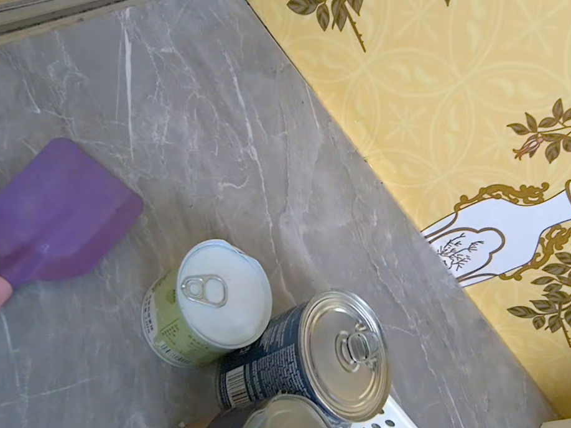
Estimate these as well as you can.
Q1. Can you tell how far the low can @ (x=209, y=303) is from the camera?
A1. 11.2 in

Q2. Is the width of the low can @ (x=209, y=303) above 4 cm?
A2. Yep

